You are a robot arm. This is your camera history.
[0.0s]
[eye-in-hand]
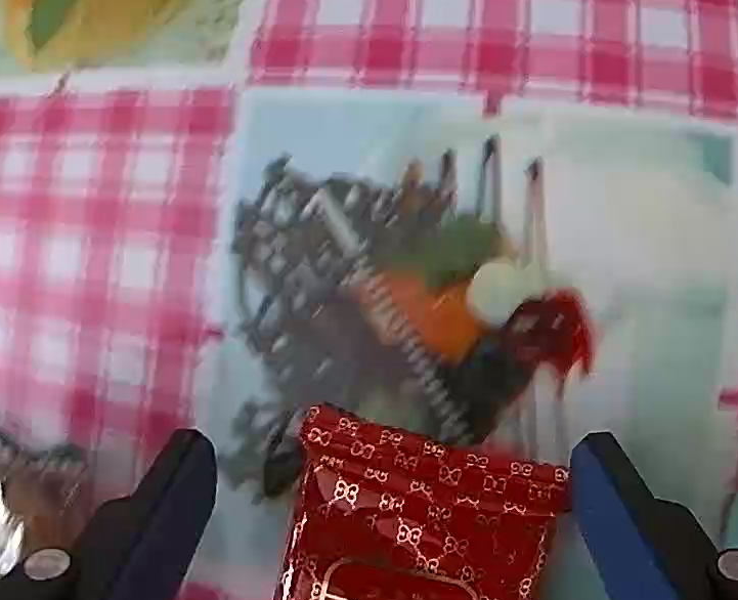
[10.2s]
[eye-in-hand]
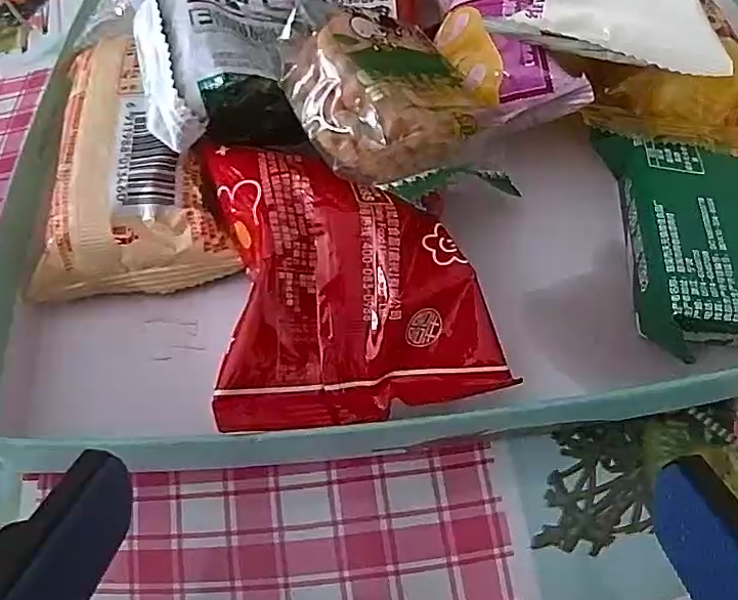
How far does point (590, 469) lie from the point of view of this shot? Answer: 15.3 cm.
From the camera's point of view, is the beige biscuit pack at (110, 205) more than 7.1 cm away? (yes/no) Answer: Yes.
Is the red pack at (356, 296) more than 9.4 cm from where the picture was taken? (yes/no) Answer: Yes.
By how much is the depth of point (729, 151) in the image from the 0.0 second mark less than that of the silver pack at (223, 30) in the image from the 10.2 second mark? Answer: 4.4 cm.
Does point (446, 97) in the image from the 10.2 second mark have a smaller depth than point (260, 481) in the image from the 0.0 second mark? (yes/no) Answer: No.
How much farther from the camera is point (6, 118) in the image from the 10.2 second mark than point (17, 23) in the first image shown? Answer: 6.6 cm.
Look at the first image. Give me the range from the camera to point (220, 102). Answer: 14.3 cm.
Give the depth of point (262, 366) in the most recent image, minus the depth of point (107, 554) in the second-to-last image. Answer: 6.1 cm.
